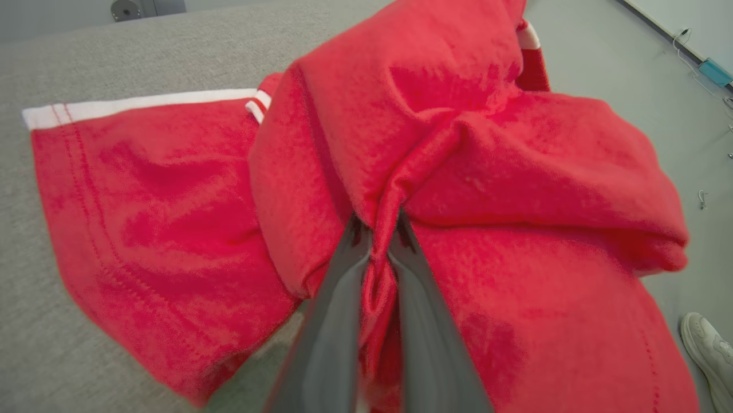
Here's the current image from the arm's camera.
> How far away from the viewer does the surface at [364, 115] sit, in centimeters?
around 9 centimeters
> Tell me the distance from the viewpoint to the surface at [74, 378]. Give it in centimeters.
around 9 centimeters
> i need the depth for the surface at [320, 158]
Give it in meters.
around 0.11 meters
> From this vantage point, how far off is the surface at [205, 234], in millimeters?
around 110 millimeters
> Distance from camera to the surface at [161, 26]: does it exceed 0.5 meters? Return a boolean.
false
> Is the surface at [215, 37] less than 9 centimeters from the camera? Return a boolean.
false
